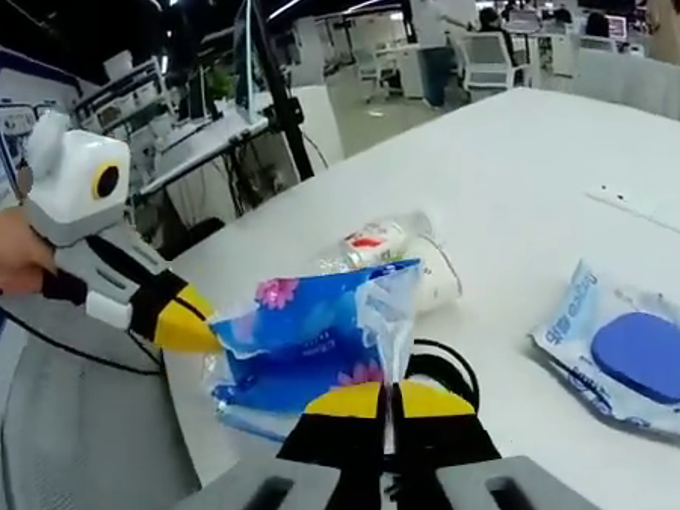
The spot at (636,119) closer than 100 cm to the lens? Yes
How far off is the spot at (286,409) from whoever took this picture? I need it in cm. Approximately 15.5 cm
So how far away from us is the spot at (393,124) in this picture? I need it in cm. Approximately 325.1 cm
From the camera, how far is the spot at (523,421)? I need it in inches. Approximately 7.2 in
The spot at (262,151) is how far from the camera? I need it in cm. Approximately 197.5 cm
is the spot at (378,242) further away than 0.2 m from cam Yes
